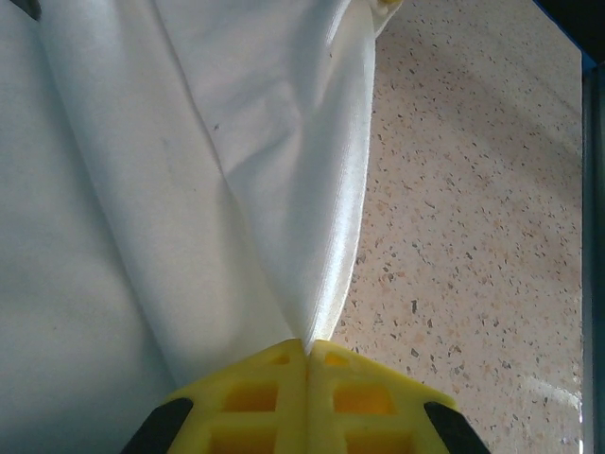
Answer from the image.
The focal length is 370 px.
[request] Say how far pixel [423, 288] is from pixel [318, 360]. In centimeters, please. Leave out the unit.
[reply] 8.3
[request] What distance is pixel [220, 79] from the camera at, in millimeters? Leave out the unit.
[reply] 123
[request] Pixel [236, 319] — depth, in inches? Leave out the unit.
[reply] 3.8
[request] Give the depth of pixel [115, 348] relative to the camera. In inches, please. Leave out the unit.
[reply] 3.3
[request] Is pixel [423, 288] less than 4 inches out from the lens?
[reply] no
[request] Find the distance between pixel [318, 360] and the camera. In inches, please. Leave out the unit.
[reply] 3.1
